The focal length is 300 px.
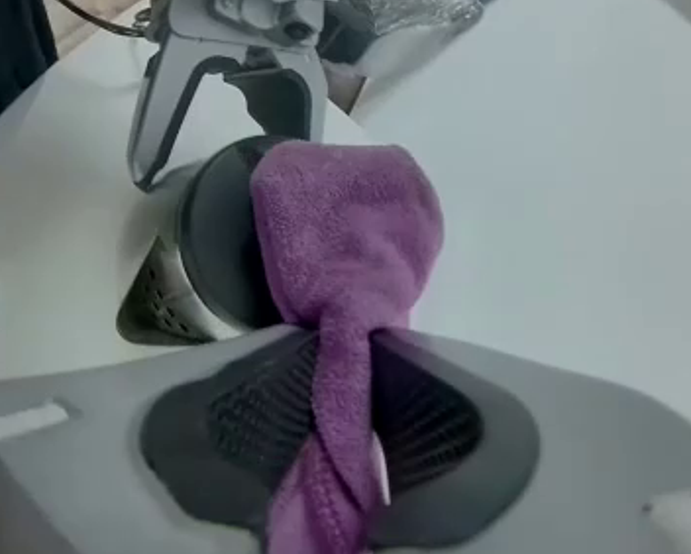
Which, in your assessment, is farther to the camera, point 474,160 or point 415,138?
point 415,138

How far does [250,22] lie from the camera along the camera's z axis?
12.5cm

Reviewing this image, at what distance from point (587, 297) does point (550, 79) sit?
1.596ft

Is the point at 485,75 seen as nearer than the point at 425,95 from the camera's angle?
Yes

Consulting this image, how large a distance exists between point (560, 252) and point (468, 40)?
2.851ft

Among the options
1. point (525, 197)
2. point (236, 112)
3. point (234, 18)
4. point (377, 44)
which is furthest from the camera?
point (377, 44)

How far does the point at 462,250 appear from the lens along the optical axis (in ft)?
1.818

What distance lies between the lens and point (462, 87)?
715 mm

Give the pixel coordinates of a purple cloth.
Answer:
[346,226]

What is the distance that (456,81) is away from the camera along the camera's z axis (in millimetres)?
746

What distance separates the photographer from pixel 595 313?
0.339 m

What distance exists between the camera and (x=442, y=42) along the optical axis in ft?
2.752

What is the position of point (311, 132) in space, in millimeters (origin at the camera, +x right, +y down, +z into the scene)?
(-28, -112, 212)

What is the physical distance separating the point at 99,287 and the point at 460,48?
1170 millimetres

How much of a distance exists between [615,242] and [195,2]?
53.3 cm

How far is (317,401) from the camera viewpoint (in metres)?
0.115

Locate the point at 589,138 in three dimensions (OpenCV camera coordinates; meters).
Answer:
(0.430, -0.205, 0.386)

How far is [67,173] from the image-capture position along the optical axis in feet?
0.742
